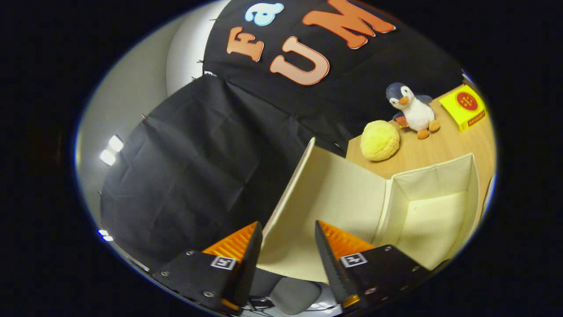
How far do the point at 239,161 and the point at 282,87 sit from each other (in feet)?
1.99

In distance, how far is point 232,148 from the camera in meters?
0.87

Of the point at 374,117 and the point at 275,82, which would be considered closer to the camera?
the point at 374,117

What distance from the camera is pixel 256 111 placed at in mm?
949

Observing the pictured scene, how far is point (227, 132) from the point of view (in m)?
0.88

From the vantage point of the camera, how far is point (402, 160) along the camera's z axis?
0.38 m

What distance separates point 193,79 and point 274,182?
1.20m

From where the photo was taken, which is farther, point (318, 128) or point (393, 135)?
point (318, 128)

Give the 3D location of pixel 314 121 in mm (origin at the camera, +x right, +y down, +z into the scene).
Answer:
(197, -338, 950)

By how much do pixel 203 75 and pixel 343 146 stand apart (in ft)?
4.43

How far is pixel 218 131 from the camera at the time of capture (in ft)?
2.82

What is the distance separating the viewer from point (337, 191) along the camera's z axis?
20.9cm

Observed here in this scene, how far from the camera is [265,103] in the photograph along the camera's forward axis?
95.0cm

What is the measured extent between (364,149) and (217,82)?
1.17 m

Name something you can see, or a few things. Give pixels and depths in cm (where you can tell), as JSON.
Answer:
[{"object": "yellow round plush", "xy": [380, 141], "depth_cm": 41.1}, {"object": "flat yellow carton", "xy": [464, 107]}, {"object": "small plush penguin", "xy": [411, 109]}, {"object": "cream fabric storage box", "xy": [440, 215]}, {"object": "light wooden tabletop", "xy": [444, 147]}]

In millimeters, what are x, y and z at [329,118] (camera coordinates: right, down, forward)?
(291, -351, 896)

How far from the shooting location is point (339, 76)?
0.56 meters

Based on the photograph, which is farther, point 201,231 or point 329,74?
point 201,231
